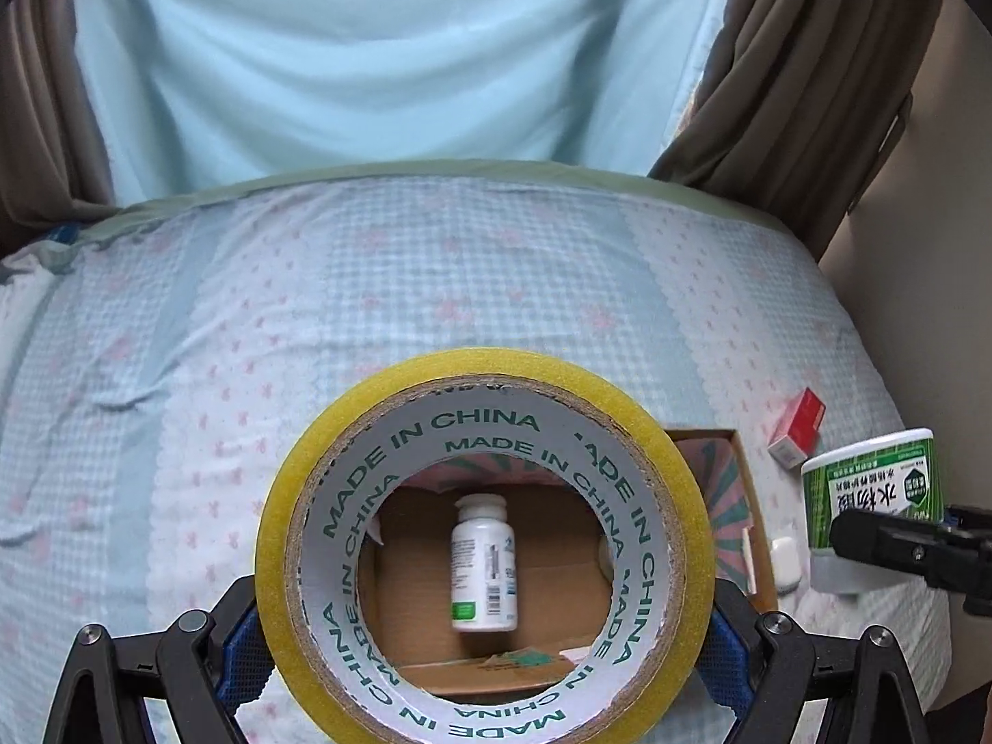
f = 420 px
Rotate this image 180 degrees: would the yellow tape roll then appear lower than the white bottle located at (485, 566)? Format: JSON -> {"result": "yes"}
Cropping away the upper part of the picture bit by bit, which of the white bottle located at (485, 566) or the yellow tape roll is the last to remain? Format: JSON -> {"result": "the white bottle"}
